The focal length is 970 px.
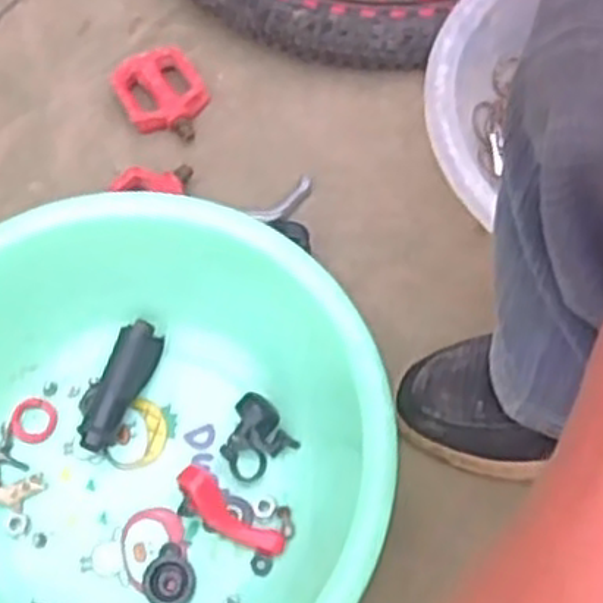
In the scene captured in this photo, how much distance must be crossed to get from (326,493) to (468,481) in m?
0.10

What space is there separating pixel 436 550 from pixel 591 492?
0.52 meters

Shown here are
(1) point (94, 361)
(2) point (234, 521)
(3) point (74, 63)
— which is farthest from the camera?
(3) point (74, 63)

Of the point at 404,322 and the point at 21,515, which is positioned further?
the point at 404,322

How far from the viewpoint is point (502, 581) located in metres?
0.20

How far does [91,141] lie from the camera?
2.779ft

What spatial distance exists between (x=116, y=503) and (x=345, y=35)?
0.43 m

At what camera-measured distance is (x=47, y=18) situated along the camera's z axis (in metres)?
0.92

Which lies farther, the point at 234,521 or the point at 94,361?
the point at 94,361

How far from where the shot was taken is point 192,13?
91.7cm

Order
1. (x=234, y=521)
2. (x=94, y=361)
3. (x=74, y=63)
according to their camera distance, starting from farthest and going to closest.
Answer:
(x=74, y=63), (x=94, y=361), (x=234, y=521)

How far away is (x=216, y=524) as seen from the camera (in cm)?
69.1

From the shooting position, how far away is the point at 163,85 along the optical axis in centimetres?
85.1

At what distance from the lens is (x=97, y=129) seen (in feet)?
2.80

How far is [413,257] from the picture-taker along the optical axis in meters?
0.80

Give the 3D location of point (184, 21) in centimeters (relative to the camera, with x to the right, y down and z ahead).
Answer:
(-11.3, -27.0, 91.8)

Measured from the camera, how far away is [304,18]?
84.0cm

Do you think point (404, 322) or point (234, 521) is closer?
point (234, 521)

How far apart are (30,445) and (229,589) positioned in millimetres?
185

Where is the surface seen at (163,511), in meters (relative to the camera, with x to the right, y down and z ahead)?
(-0.101, 0.152, 0.713)

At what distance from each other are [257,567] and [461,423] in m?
0.17

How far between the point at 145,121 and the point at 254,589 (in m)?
0.41

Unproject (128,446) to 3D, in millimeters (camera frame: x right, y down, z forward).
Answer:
(-131, 109, 735)
